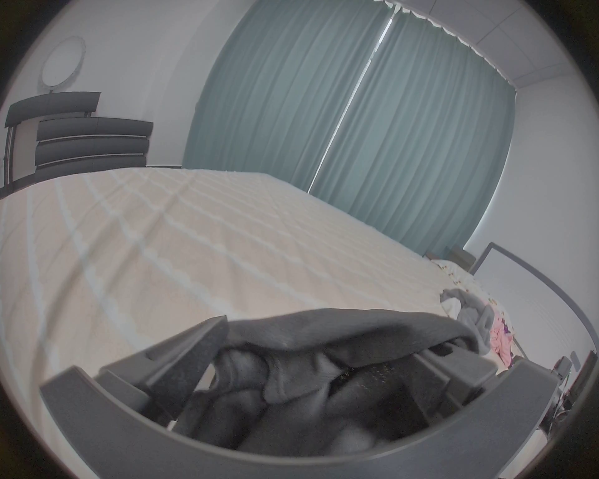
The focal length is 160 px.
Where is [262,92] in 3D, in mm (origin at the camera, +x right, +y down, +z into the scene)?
(-348, -1391, 1181)

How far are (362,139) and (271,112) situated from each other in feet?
2.802

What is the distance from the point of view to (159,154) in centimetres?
129.5

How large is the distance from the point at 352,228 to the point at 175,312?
0.734 m

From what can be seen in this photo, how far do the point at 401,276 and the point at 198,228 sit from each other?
0.553 m

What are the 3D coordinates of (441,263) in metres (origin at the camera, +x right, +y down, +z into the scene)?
(1.115, 0.186, 1.004)

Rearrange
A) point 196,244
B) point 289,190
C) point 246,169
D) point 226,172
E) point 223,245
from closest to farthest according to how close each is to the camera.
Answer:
point 196,244, point 223,245, point 226,172, point 289,190, point 246,169

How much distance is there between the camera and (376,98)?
1.005 meters

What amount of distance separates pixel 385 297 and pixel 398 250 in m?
0.603

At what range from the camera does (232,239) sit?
25.4 cm

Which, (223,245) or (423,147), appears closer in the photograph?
(223,245)

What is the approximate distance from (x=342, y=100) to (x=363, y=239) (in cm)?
125.0

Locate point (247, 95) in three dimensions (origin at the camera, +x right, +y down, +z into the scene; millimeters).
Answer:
(-499, -1401, 1214)

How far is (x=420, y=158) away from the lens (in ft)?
3.577

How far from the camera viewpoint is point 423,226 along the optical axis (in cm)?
128.2

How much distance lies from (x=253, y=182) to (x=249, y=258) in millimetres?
567

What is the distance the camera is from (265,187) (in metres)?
0.703

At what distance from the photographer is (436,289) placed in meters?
0.499

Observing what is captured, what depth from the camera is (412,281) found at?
0.461 meters

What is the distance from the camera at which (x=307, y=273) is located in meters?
0.264

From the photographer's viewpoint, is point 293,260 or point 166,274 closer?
point 166,274

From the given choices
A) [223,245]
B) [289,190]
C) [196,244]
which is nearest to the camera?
[196,244]

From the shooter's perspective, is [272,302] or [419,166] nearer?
[272,302]
